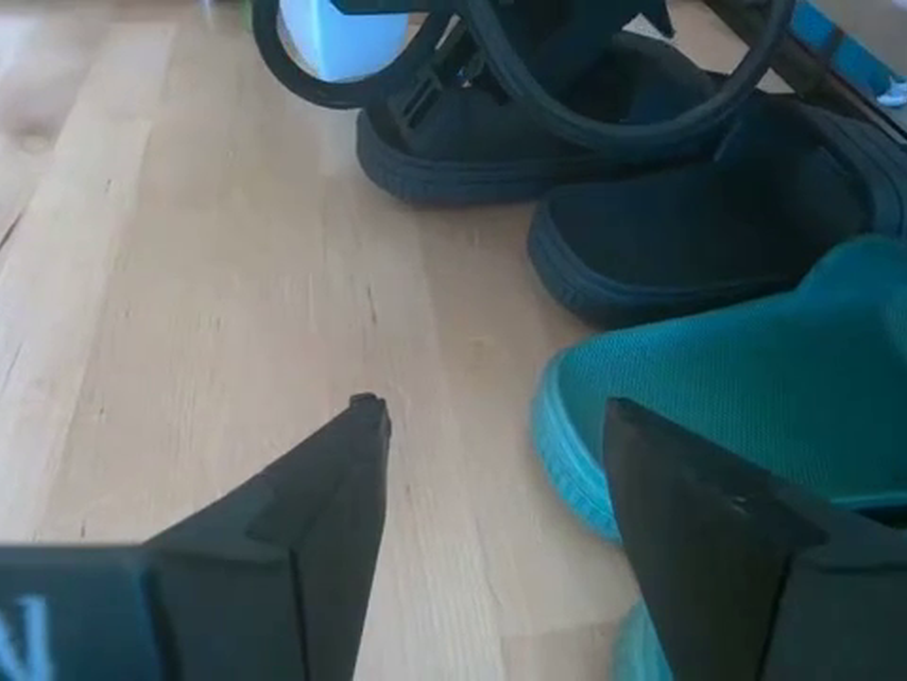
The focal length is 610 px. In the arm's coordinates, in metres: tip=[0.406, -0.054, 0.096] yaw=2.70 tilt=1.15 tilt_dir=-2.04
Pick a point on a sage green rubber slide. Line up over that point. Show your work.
Sage green rubber slide: pixel (860, 379)
Spot straight below the gripper: (449, 638)
Offset right in the image ~ 0.157 m
Offset up in the image ~ 0.090 m
Image right, in the arm's axes = (cos(yaw), sin(yaw)) = (cos(2.70), sin(2.70)) = (-0.904, 0.427)
Image up, in the arm's axes = (-sin(yaw), cos(yaw)) = (-0.427, -0.904)
Move = offset right * image right + offset up * image up = 0.157 * (-0.904, 0.427) + 0.090 * (-0.427, -0.904) = (-0.180, -0.014) m
Goal = tip + move = (0.406, -0.054) + (-0.180, -0.014) = (0.226, -0.068) m
Length of the move = sqrt((-0.180)**2 + (-0.014)**2) = 0.181 m
Already lined up (within 0.02 m)? 0.181 >= 0.02, so no
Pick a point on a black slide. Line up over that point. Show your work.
Black slide: pixel (675, 243)
Spot straight below the gripper: (449, 638)
Offset right in the image ~ 0.095 m
Offset up in the image ~ 0.151 m
Image right, in the arm's axes = (cos(yaw), sin(yaw)) = (cos(2.70), sin(2.70)) = (-0.904, 0.427)
Image up, in the arm's axes = (-sin(yaw), cos(yaw)) = (-0.427, -0.904)
Move = offset right * image right + offset up * image up = 0.095 * (-0.904, 0.427) + 0.151 * (-0.427, -0.904) = (-0.150, -0.096) m
Goal = tip + move = (0.406, -0.054) + (-0.150, -0.096) = (0.256, -0.150) m
Length of the move = sqrt((-0.150)**2 + (-0.096)**2) = 0.178 m
Already lined up (within 0.02 m)? 0.178 >= 0.02, so no
